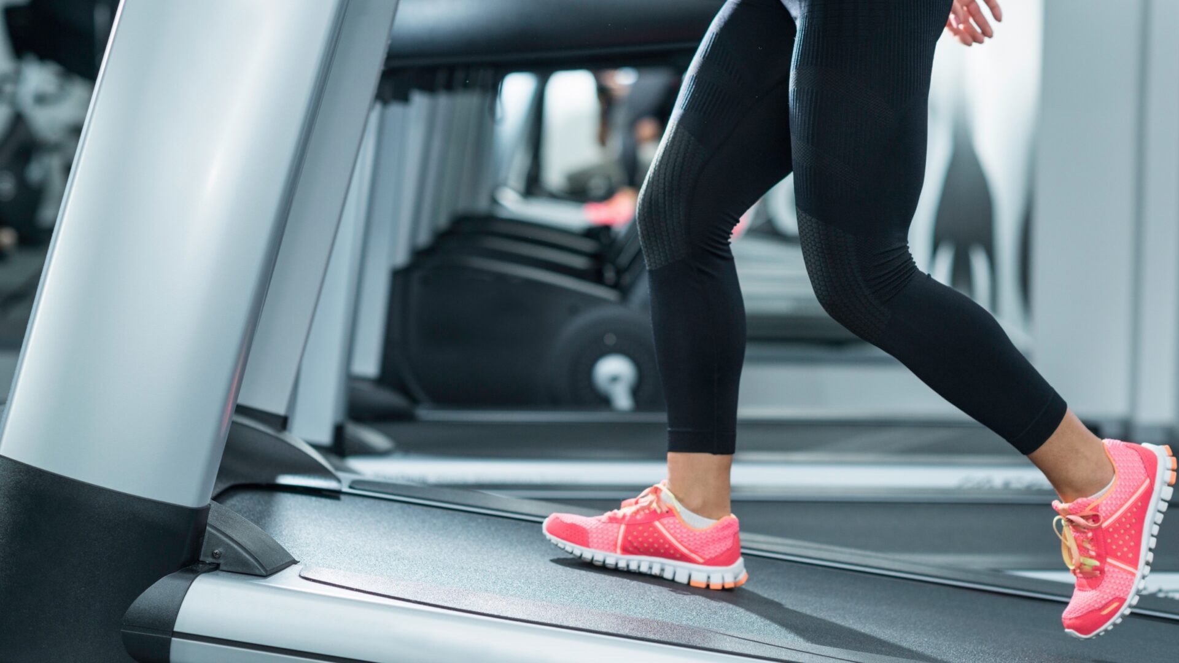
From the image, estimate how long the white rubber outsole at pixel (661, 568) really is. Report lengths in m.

0.26

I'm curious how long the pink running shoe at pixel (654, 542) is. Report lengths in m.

0.26

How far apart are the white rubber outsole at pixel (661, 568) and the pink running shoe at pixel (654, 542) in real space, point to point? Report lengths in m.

0.04

